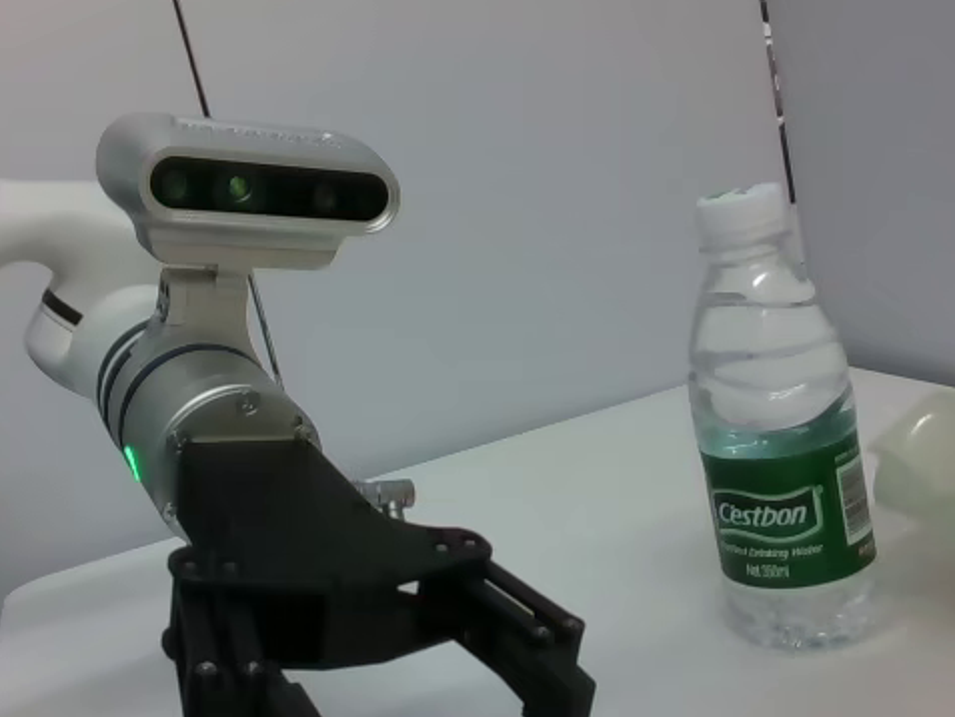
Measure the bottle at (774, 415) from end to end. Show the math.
Real size ≈ 17.7 cm
Edge pixels: (737, 190), (813, 647)
Apparent size = √((813 - 737)² + (647 - 190)²) = 463 px
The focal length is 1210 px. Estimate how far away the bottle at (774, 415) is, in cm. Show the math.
Depth = focal length · real size / apparent size = 1210 · 17.7 / 463 = 46.3 cm
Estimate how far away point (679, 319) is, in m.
0.914
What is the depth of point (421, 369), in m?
0.881
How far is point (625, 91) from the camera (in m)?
0.872
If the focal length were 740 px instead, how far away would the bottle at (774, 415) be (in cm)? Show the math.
Depth = focal length · real size / apparent size = 740 · 17.7 / 463 = 28.3 cm
